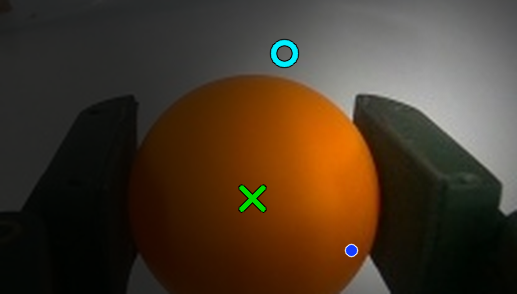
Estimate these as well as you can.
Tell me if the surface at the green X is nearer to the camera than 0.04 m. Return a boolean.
false
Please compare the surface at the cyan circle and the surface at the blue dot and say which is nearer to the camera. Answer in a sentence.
Looking at the surface at the cyan circle and the surface at the blue dot, what sits nearer the lens is the surface at the blue dot.
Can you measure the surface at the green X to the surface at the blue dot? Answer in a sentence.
The real-world distance between the surface at the green X and the surface at the blue dot is approximately 0.019 m.
